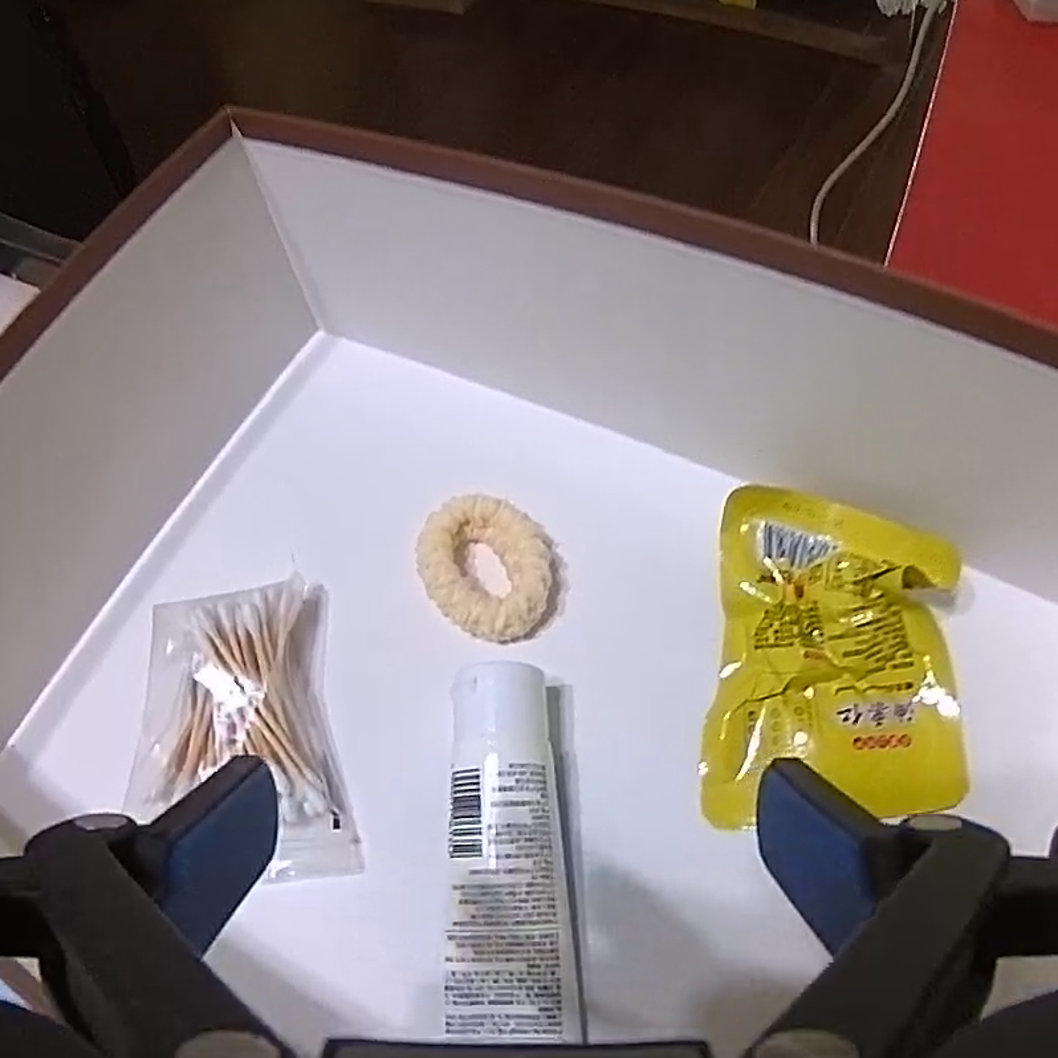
Starting from the white tube, which way in the image do you go to reach the cream scrunchie: up or down? Answer: up
is the cream scrunchie less than 20 mm across Answer: no
To place the white tube at the yellow packet, which direction across the image would it travel, left or right? Answer: right
How must the yellow packet at (834, 668) translate in the camera frame (left/right, up/down, forward/back) to arrive where the cream scrunchie at (472, 519) is? Answer: left by 111 mm, up by 46 mm, forward by 44 mm
